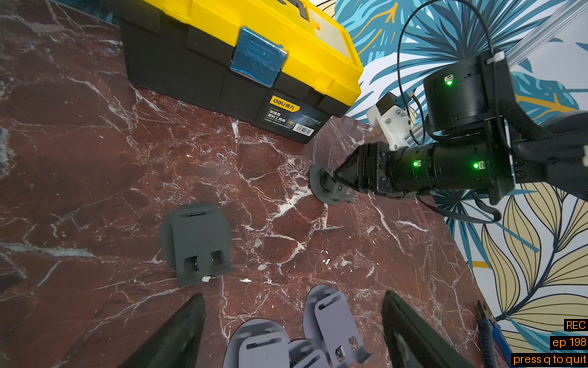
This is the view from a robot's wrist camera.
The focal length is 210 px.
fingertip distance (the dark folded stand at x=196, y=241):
19cm
